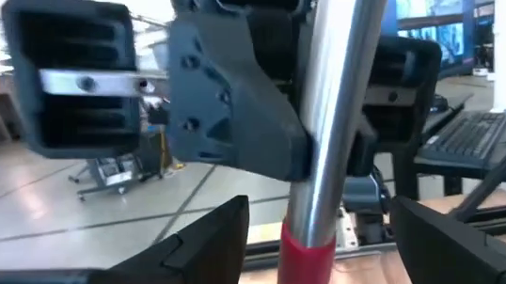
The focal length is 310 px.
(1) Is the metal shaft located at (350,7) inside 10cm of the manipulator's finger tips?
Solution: yep
